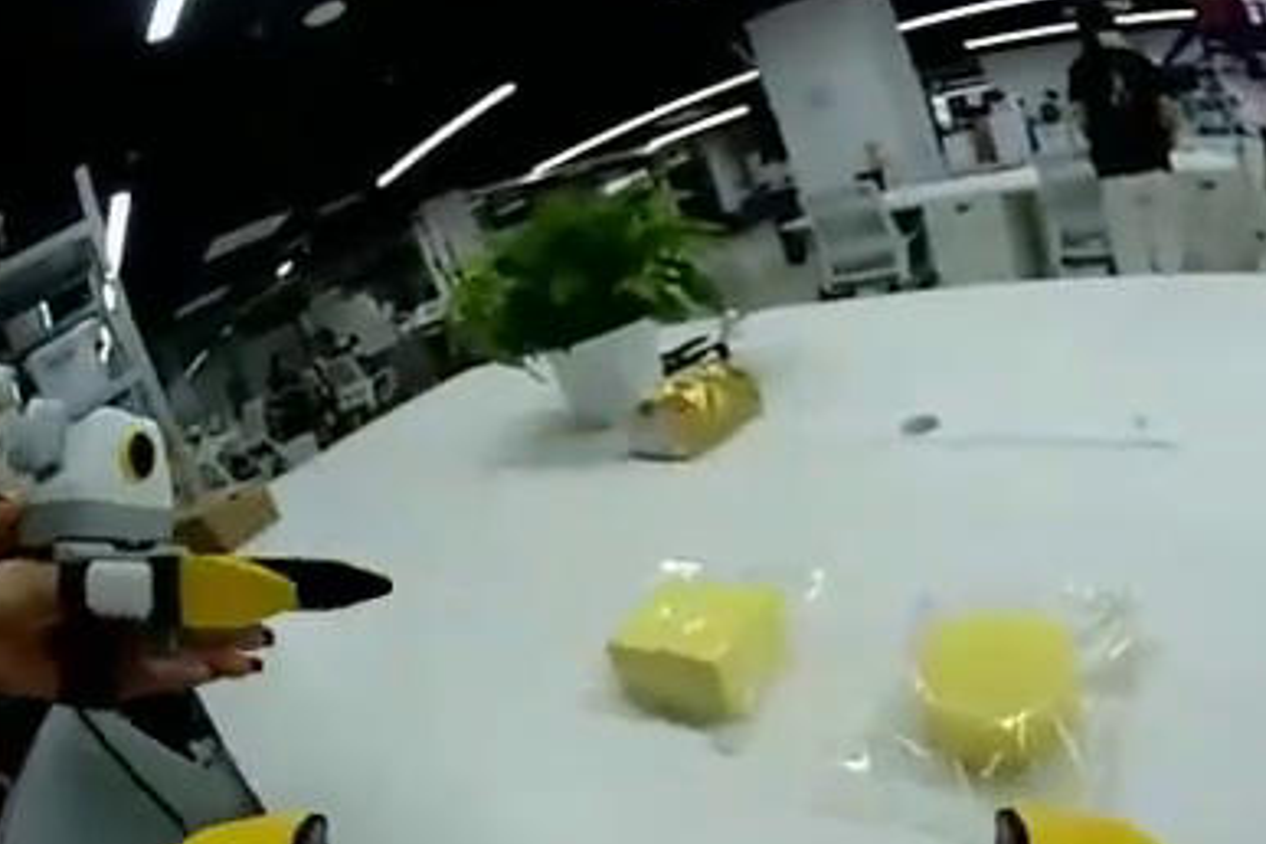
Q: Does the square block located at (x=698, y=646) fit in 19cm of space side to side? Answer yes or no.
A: Yes.
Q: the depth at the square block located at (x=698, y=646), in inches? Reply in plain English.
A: Looking through the camera, the square block located at (x=698, y=646) is about 14.4in away.
